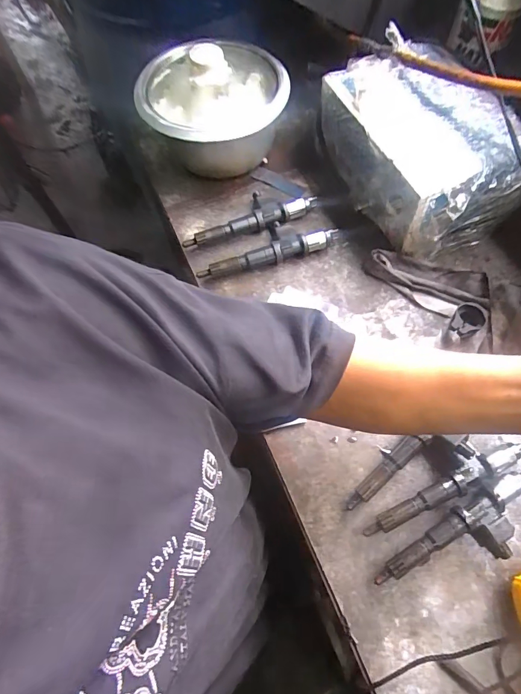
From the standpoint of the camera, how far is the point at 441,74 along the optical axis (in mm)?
518

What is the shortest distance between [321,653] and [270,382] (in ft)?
4.167

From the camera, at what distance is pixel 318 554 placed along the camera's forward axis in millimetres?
406

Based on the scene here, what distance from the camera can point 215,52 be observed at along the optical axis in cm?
60.6

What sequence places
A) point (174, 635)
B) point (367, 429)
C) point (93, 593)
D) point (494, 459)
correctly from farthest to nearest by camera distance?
point (494, 459), point (367, 429), point (174, 635), point (93, 593)

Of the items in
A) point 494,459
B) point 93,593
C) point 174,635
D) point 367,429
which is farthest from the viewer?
point 494,459

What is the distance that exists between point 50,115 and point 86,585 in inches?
113.49

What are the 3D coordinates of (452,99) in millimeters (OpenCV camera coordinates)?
(269, -333, 549)

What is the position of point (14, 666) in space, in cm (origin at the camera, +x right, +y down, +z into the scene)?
(-8.7, 11.6, 13.8)

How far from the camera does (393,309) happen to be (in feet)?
1.758

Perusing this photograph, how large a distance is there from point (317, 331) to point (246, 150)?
0.392m

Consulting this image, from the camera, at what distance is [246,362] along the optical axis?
28.1cm

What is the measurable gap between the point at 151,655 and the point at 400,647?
28.3 cm

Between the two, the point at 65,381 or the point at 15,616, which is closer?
the point at 15,616

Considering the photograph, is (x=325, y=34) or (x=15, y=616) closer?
(x=15, y=616)

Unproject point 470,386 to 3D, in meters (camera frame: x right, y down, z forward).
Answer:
(0.162, 0.032, 0.279)

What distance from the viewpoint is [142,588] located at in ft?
0.607

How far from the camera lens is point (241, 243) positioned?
2.041ft

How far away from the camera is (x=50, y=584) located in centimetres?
15.5

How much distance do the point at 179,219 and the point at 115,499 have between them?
0.544m

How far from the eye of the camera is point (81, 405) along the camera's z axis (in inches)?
7.61

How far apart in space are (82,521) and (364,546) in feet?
1.108

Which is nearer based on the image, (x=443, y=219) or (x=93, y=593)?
(x=93, y=593)
